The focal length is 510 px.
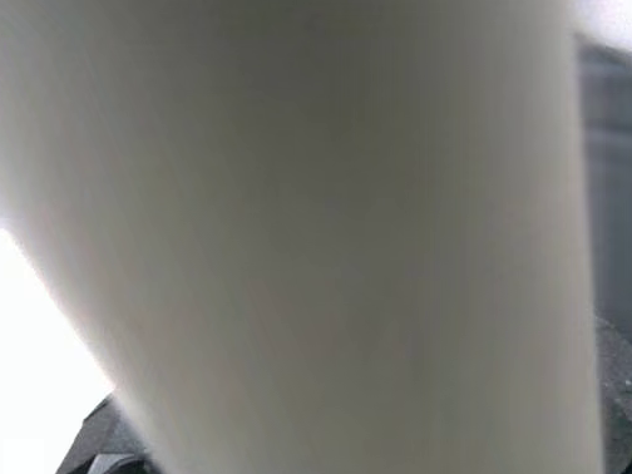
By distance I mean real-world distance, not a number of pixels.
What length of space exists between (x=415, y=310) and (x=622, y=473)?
35 mm

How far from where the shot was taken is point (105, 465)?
0.061m

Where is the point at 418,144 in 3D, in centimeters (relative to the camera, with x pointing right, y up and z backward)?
(1.0, 0.9, -4.8)

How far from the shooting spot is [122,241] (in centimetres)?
5.0

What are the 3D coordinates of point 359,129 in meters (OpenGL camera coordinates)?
(0.004, 0.009, -0.045)

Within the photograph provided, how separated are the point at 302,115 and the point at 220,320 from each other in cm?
2.2

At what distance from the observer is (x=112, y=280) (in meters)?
0.052

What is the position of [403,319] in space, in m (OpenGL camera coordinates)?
(0.009, -0.008, -0.050)

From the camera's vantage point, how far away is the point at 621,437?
0.197 feet

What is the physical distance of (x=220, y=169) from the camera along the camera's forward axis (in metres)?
0.044

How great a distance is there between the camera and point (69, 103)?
0.150 ft

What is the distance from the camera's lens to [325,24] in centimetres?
4.2

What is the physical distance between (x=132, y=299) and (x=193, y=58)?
0.082 ft

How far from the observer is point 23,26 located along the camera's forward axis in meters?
0.045

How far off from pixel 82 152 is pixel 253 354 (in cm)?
2.5

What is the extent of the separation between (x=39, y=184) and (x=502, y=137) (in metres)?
0.048

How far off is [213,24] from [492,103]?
29 mm

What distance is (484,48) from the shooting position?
50 millimetres
